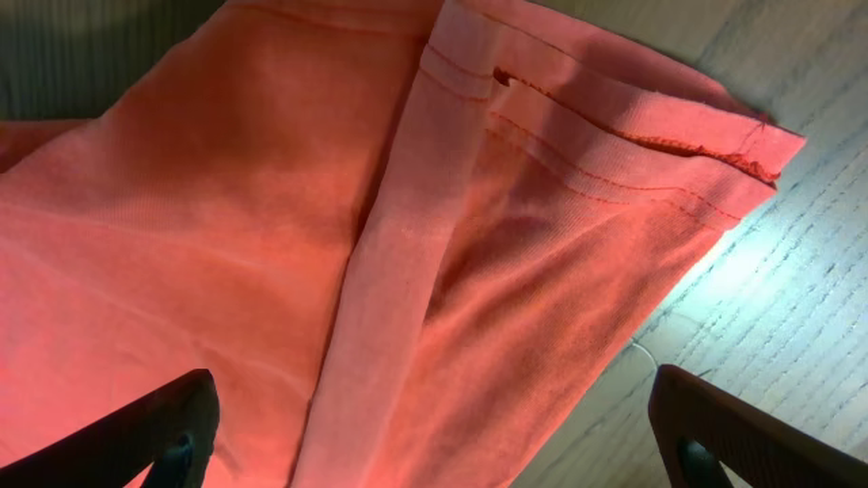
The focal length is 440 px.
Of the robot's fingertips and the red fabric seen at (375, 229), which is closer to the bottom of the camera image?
the robot's fingertips
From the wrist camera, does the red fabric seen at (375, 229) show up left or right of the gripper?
left
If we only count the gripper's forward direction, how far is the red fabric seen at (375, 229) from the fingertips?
7.0 centimetres
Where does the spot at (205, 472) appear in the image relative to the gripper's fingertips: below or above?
below
